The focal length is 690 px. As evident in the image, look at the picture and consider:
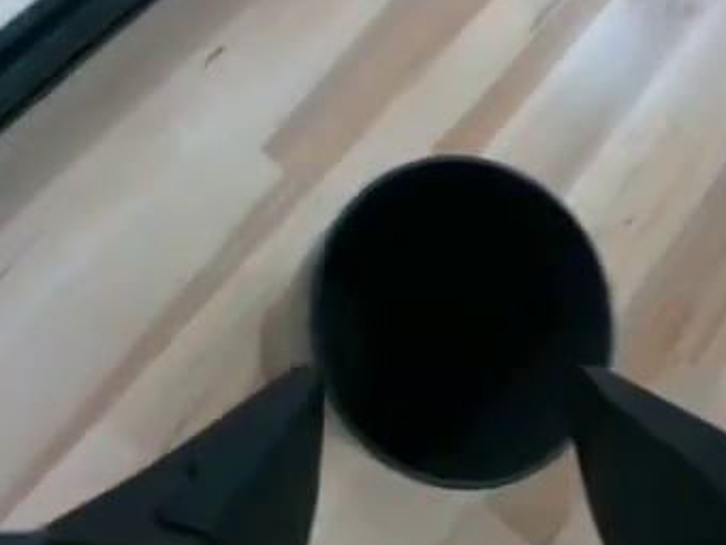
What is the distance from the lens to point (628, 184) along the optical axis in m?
0.335

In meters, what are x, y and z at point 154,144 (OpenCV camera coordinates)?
(-0.081, -0.050, 0.275)

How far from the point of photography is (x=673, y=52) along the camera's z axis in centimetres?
35.7

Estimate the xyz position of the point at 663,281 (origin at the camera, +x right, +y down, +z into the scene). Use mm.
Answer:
(147, 4, 332)

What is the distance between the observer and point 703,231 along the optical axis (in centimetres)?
34.3

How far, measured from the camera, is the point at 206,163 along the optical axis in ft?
0.916

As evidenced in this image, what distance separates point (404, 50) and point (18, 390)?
0.687 feet

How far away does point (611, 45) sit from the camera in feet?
1.135

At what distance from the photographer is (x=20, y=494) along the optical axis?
0.799 ft

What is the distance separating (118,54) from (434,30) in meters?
0.138

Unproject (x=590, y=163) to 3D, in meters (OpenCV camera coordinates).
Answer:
(0.110, -0.053, 0.331)

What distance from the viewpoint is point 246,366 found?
0.890ft

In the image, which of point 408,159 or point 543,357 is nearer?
point 543,357

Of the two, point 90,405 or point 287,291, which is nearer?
point 90,405

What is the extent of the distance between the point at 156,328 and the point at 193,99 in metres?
0.093

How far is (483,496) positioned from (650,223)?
0.157m

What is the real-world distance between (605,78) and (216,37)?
0.189 meters

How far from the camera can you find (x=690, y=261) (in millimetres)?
338

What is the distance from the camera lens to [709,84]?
14.19 inches

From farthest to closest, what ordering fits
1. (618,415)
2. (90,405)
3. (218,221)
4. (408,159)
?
1. (408,159)
2. (218,221)
3. (90,405)
4. (618,415)

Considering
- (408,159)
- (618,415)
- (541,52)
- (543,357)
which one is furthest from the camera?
(541,52)

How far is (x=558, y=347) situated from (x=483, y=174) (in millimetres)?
50

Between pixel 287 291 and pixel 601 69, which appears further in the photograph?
pixel 601 69
